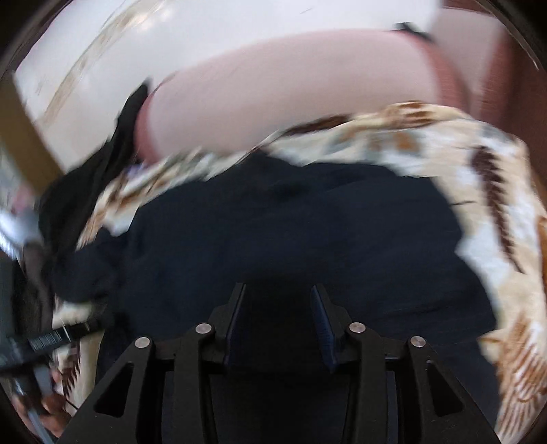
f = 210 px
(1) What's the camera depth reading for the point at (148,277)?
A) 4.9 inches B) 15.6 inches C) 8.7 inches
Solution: C) 8.7 inches
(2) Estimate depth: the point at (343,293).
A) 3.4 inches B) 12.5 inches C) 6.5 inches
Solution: C) 6.5 inches
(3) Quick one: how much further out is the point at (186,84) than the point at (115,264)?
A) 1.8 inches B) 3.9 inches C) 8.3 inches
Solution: B) 3.9 inches
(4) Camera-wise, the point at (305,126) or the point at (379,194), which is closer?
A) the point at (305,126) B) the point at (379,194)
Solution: B) the point at (379,194)
